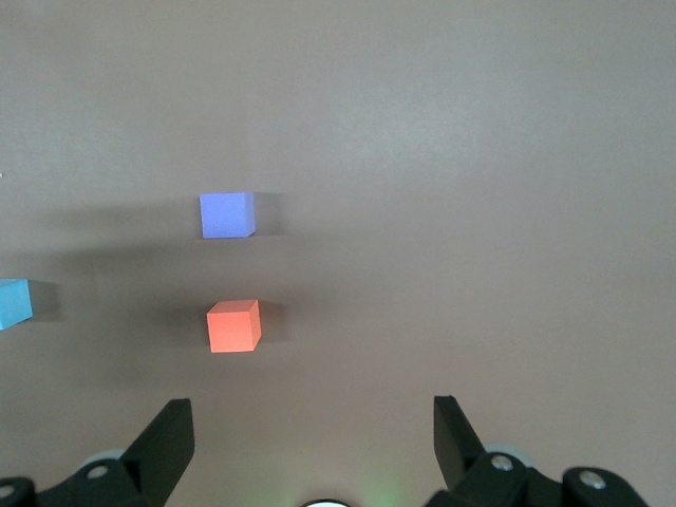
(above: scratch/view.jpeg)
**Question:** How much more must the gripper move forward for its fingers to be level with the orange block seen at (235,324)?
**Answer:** Approximately 0.411 m.

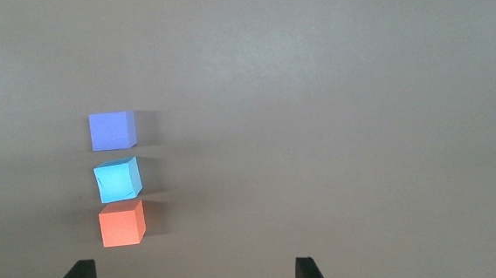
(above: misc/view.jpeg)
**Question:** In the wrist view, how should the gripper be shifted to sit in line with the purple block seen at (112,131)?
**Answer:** Left: 0.159 m, up: 0.032 m.

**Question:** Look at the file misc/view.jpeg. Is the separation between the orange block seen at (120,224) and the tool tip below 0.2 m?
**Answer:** No.

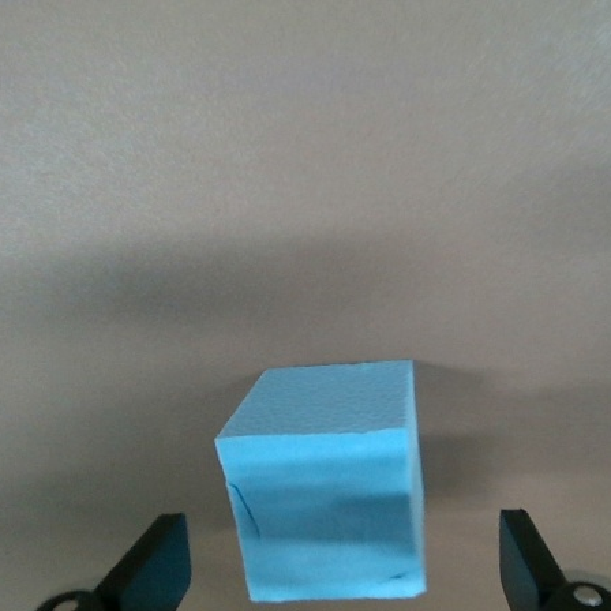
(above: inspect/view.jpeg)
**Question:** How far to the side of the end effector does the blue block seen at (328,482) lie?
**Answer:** Left: 0.004 m.

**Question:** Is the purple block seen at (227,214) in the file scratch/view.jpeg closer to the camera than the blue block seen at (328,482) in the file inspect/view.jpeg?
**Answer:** No.

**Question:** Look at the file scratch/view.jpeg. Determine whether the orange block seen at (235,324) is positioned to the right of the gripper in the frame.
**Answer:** No.

